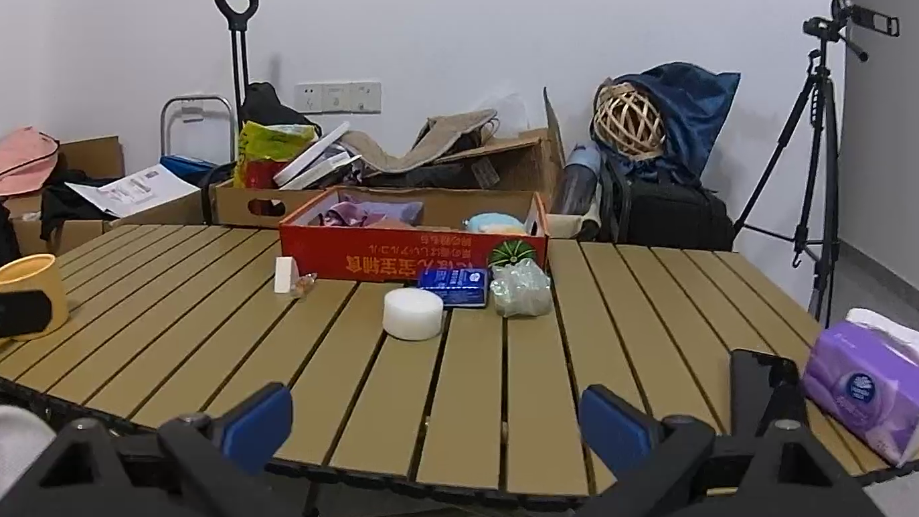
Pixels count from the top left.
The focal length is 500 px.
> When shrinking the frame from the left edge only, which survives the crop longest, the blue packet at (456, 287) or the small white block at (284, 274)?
the blue packet
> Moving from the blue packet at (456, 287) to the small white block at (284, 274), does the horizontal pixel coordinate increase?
no
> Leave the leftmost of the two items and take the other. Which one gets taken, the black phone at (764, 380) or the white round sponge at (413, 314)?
the black phone
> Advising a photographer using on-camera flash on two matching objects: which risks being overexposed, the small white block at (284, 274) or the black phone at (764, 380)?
the black phone
